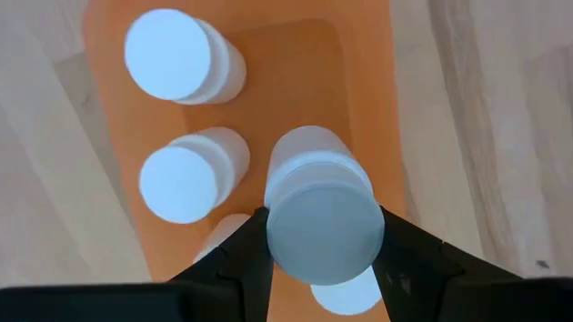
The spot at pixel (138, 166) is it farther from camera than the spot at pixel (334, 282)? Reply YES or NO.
YES.
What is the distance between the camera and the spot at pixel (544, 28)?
About 6.7 inches.
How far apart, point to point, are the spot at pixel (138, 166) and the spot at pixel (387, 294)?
About 6.8 inches.
